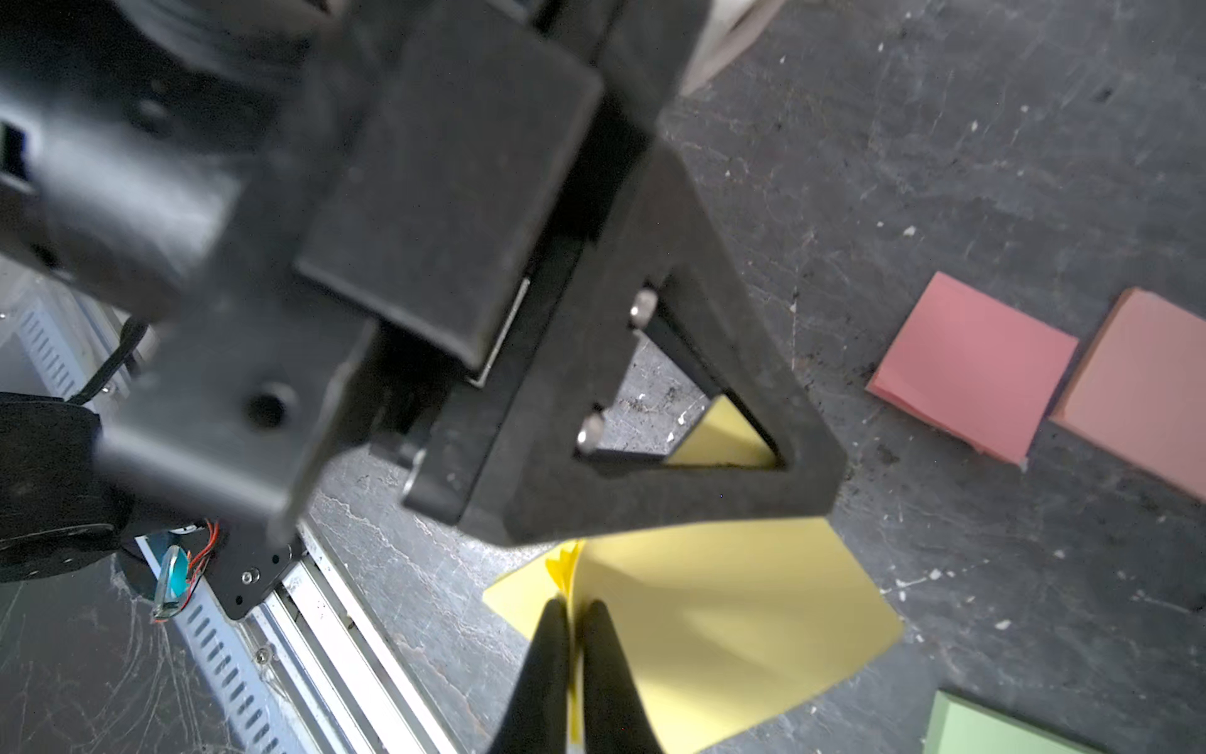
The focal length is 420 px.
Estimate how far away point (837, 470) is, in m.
0.10
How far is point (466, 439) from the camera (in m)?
0.06
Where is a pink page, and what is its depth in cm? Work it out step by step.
Location: (973, 365)
Edges: (943, 429), (1004, 305)
Size in pixels = √((1004 − 943)² + (429 − 305)²) = 138 px
Physical size ≈ 7.7 cm
Depth = focal length × physical size / size in pixels = 420 × 7.7 / 138 = 23.4 cm
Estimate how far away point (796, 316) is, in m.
0.26
